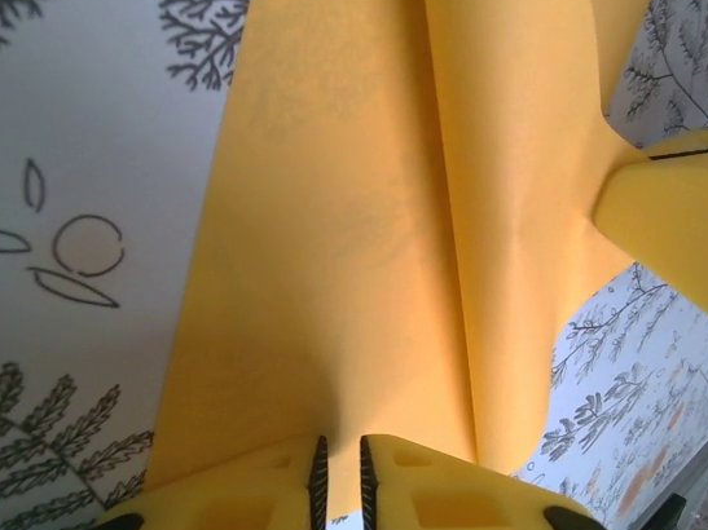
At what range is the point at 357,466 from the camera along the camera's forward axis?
0.104m

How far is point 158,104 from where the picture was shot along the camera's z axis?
0.054 metres

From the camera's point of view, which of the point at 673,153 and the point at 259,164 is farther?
the point at 673,153

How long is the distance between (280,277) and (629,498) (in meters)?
0.345

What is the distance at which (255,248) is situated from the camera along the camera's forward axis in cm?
6.9

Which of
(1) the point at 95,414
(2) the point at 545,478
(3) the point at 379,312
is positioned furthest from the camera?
(2) the point at 545,478

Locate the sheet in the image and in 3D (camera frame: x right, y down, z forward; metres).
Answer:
[343,219], at (-0.002, -0.007, 0.079)

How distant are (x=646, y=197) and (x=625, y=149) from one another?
0.043 ft

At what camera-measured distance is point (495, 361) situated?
0.113m

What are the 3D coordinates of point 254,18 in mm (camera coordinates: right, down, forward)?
(-12, -29, 59)

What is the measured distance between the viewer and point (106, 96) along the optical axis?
5.1 cm

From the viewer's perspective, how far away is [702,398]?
380mm

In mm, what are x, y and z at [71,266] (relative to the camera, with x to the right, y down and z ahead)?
(-31, 0, 54)

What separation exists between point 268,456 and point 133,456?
0.069ft

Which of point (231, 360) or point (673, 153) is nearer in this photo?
point (231, 360)

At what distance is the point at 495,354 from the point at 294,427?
4.9 cm

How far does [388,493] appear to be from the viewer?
0.068 metres

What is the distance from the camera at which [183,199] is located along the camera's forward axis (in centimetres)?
6.0
